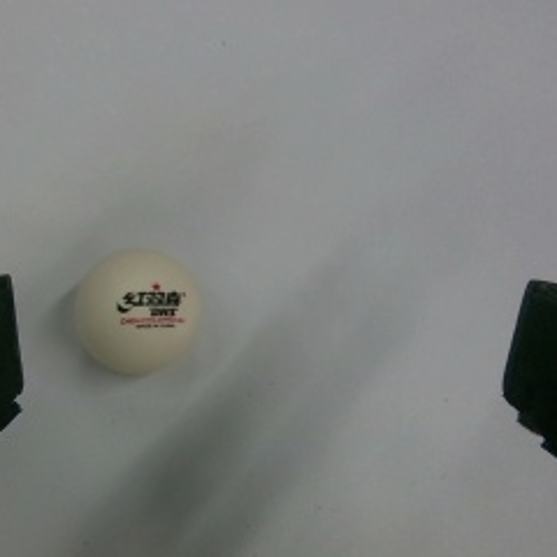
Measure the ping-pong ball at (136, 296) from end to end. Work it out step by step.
True size ≈ 3.7 cm
Edges: (136, 251), (136, 374)
Apparent size = 374 - 251 = 123 px
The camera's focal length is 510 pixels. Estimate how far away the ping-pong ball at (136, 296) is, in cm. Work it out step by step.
Depth = focal length × true size / apparent size = 510 × 3.7 / 123 = 15.3 cm
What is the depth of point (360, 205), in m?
0.207
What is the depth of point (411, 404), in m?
0.177
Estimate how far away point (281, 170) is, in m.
0.211
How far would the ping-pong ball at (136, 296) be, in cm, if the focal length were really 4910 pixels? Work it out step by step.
Depth = focal length × true size / apparent size = 4910 × 3.7 / 123 = 147.7 cm
